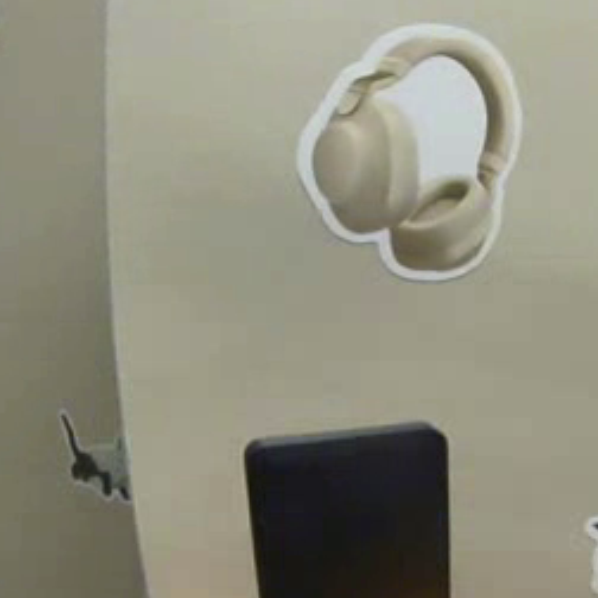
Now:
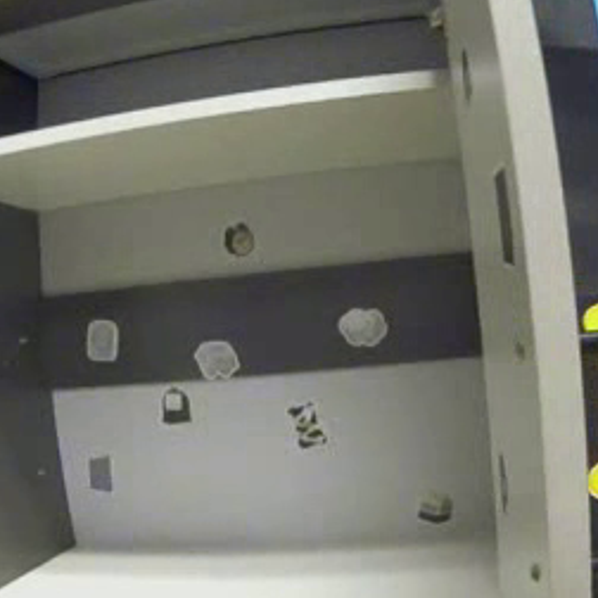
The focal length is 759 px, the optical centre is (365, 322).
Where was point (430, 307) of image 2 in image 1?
out of view
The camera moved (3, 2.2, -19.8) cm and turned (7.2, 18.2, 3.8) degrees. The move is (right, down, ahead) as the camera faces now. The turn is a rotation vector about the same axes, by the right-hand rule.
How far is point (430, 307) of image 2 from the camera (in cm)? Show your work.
In image 1: out of view, so can't triangulate
Depth ≈ 77.6 cm
